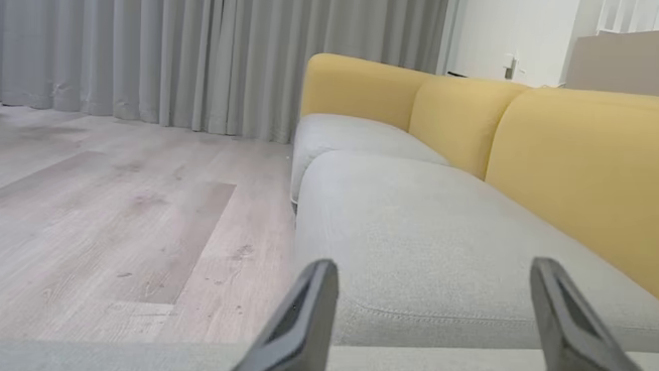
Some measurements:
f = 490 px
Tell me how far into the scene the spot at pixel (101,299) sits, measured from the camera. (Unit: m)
approx. 1.201 meters
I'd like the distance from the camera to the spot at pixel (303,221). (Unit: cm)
approx. 110.6 centimeters
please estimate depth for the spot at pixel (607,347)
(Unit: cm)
approx. 7.3 centimeters
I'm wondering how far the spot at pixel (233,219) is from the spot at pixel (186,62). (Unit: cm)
approx. 198.3 centimeters
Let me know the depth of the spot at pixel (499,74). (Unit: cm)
approx. 241.8 centimeters
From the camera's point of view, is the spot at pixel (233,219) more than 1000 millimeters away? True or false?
true
